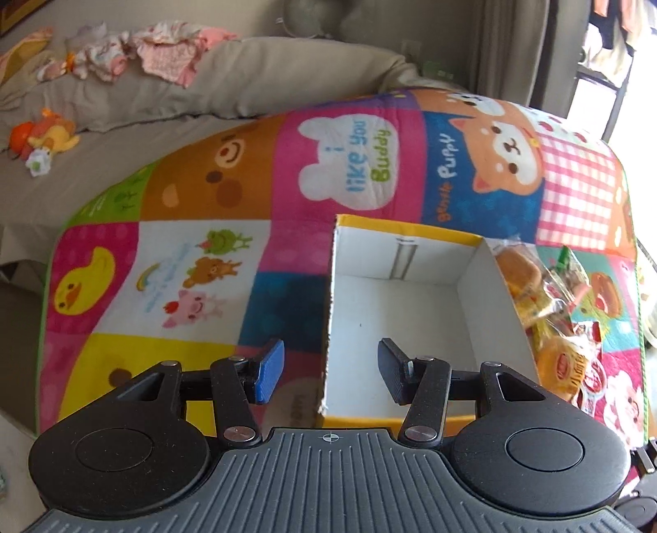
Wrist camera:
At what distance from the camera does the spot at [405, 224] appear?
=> Estimated at 0.287 meters.
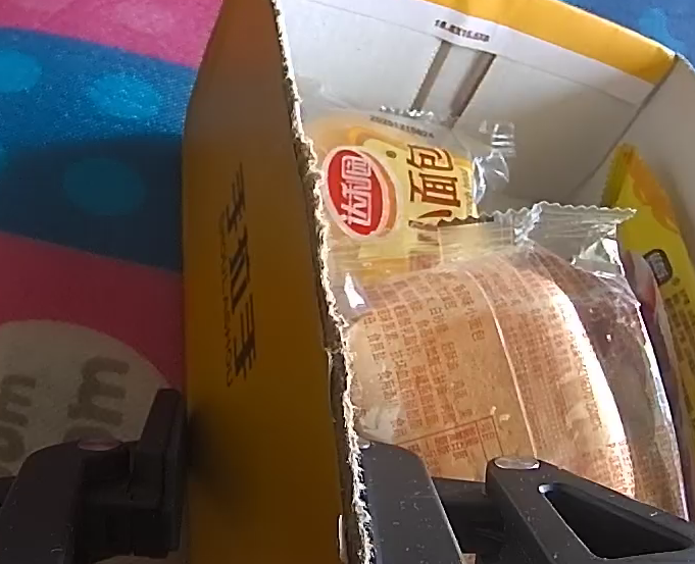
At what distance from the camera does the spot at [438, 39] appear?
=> Estimated at 0.216 meters.
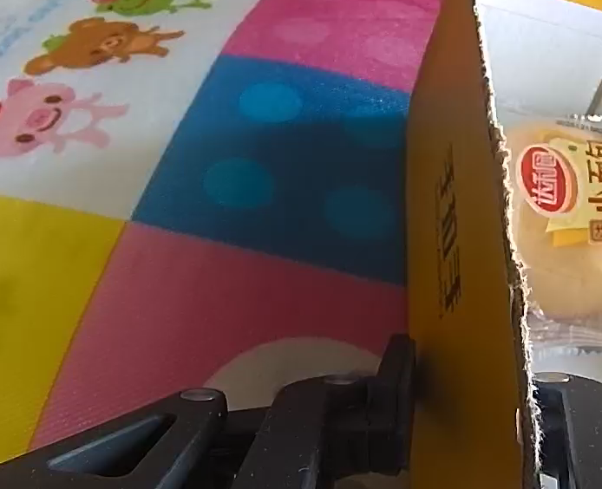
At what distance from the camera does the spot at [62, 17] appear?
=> Estimated at 0.300 meters.
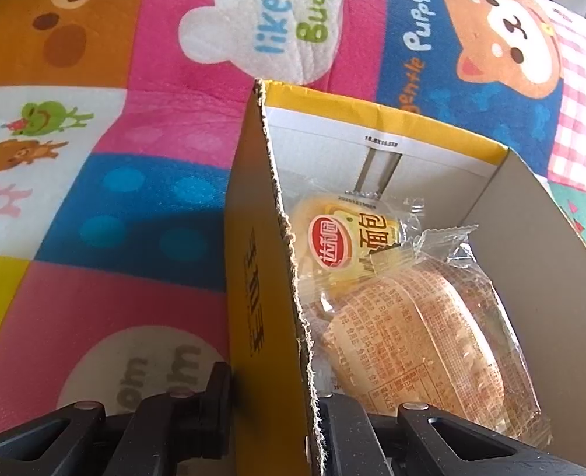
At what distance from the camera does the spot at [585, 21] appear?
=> Estimated at 0.410 meters.
